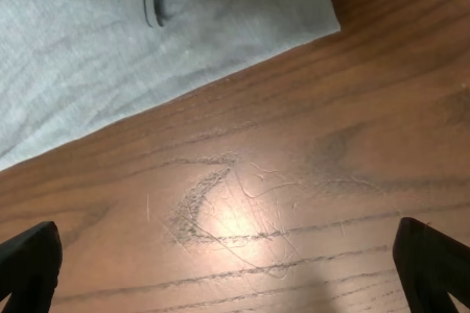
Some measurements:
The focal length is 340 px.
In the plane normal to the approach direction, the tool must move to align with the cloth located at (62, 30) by 9.7 cm left and 3.8 cm up.
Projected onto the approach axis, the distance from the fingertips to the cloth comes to 13.2 cm.
